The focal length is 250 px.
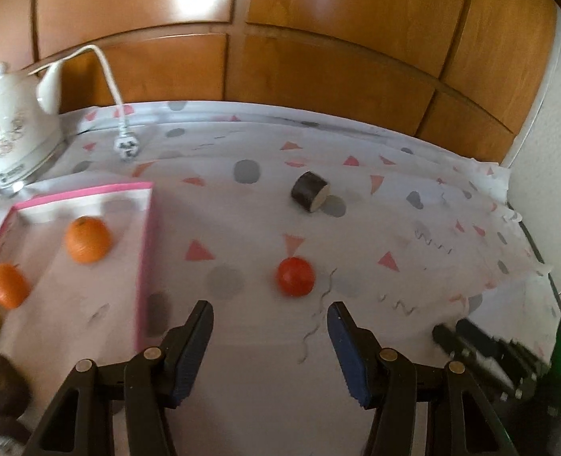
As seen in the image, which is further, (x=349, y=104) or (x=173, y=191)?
(x=349, y=104)

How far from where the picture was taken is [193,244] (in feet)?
0.634

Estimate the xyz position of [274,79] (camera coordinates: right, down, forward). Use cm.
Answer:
(-0.7, -24.0, 34.2)

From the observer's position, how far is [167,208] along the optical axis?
0.694 feet

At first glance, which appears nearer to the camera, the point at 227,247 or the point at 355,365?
the point at 355,365

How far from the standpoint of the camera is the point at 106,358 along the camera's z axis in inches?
4.45

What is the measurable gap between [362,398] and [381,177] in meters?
0.288

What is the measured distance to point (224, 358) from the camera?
13.8 cm

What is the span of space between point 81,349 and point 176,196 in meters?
0.163

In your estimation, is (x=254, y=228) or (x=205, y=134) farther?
(x=205, y=134)

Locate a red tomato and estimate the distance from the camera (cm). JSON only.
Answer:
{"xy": [295, 277], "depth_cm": 17.4}

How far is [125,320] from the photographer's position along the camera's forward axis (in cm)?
13.5

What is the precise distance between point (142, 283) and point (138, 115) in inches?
11.83

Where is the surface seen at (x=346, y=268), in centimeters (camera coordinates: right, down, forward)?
(5.9, 3.6, 21.1)

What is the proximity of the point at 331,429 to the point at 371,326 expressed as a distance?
87 millimetres

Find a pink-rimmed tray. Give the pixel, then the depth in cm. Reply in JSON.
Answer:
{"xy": [145, 250], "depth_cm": 15.4}

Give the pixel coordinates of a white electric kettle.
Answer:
(12, 130)

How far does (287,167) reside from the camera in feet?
0.903

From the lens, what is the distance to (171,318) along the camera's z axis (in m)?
0.147

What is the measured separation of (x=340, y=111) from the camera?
39.3 cm
